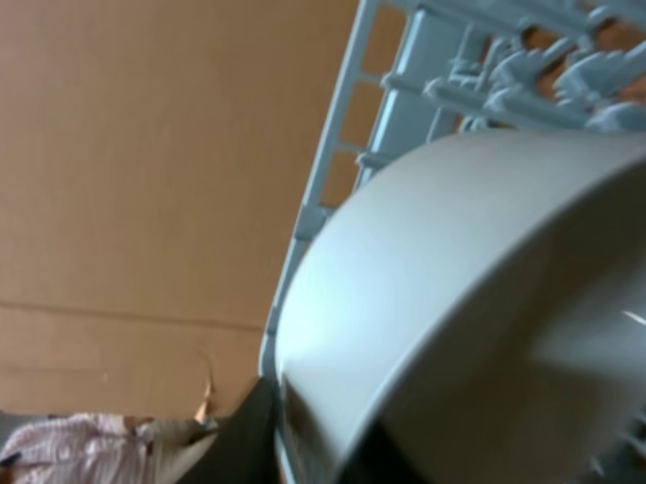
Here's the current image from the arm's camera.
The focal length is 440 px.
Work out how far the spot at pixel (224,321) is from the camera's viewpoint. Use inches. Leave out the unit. 19.9
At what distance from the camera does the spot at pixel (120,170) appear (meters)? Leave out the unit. 0.399
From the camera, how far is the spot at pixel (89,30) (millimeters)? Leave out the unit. 346
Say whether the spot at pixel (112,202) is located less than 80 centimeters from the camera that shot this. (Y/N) Y.
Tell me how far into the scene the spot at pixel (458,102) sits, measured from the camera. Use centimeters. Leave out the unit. 23.6
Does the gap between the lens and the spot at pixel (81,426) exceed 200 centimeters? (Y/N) N.
